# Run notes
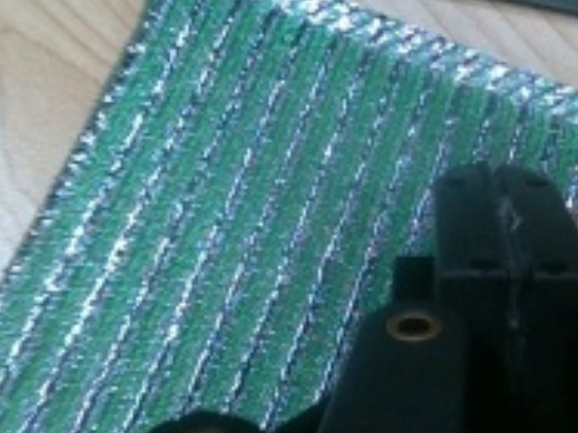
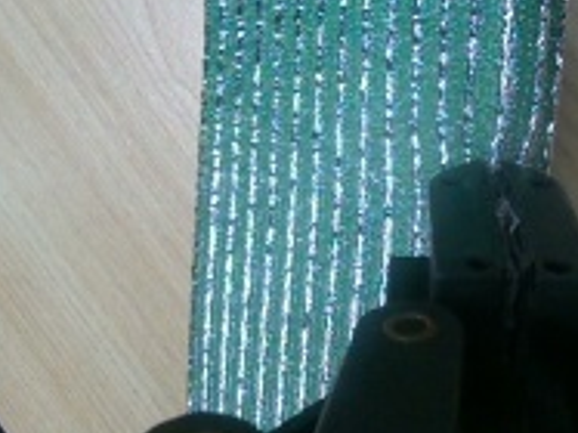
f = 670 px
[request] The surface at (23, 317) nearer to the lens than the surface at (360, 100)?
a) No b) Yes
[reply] a
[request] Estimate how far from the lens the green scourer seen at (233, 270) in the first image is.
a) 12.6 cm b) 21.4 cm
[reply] a
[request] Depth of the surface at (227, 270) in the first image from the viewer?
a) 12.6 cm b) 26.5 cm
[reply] a
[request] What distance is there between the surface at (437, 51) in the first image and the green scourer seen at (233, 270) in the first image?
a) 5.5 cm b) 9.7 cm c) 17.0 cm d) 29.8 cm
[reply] a
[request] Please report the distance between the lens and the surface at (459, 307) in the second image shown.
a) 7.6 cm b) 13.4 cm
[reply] a
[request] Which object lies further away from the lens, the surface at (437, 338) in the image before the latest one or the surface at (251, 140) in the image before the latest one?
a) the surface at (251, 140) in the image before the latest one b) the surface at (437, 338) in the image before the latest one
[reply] a
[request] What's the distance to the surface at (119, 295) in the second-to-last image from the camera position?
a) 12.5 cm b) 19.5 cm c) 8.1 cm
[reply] a
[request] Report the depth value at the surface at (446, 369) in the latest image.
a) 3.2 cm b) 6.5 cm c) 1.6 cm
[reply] b
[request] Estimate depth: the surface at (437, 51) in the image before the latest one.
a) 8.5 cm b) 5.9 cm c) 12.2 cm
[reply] c
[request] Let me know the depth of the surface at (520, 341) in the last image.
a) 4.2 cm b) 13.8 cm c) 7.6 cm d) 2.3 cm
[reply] c
